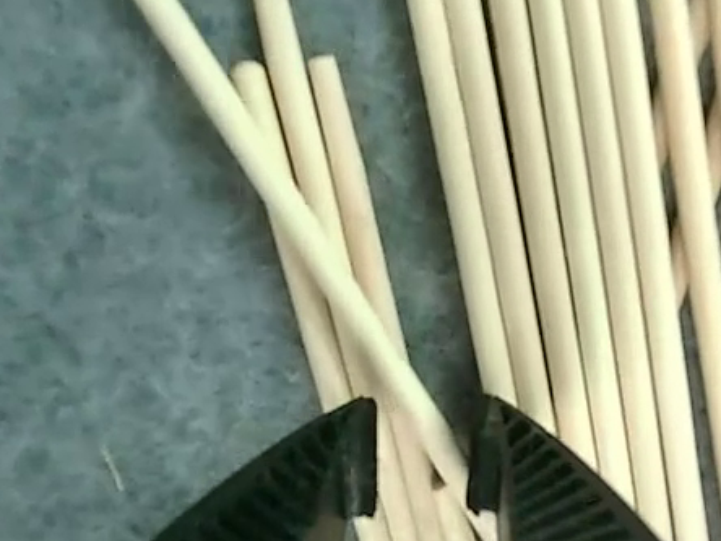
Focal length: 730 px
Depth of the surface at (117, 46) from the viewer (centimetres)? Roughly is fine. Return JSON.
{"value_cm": 12}
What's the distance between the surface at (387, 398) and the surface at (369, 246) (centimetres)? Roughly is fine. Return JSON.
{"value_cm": 3}
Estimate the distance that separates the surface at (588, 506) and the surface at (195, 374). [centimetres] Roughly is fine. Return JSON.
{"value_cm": 7}
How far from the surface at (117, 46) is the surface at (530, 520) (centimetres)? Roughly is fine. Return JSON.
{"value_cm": 10}
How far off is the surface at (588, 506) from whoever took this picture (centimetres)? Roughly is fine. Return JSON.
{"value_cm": 10}
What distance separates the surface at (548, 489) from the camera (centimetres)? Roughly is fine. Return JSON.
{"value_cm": 10}
